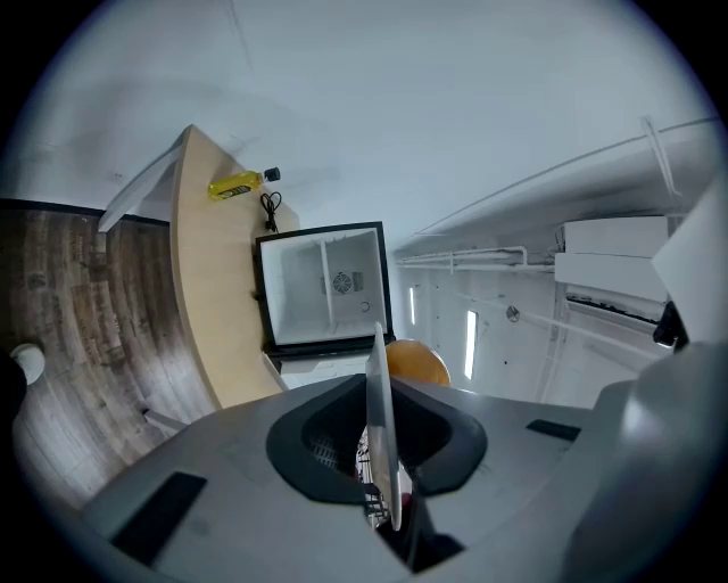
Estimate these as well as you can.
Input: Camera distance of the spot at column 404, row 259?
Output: Relative to the camera, the spot at column 404, row 259 sits at a depth of 467.4 cm.
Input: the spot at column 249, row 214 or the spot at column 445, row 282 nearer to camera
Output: Of the spot at column 249, row 214 and the spot at column 445, row 282, the shallower in depth is the spot at column 249, row 214.
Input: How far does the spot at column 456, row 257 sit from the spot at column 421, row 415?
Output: The vector from the spot at column 421, row 415 to the spot at column 456, row 257 has a length of 275.0 cm.
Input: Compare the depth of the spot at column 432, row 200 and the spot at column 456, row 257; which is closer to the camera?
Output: Looking at the spot at column 432, row 200 and the spot at column 456, row 257, what sits nearer the lens is the spot at column 432, row 200.
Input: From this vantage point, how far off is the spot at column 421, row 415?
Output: The spot at column 421, row 415 sits 6.5 cm from the camera.
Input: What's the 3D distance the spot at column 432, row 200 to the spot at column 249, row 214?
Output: The distance of the spot at column 432, row 200 from the spot at column 249, row 214 is about 111.7 cm.
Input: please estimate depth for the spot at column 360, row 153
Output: The camera depth at the spot at column 360, row 153 is 53.1 cm.
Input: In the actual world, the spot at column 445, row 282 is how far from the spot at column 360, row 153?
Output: The straight-line distance between the spot at column 445, row 282 and the spot at column 360, row 153 is 416.0 cm.
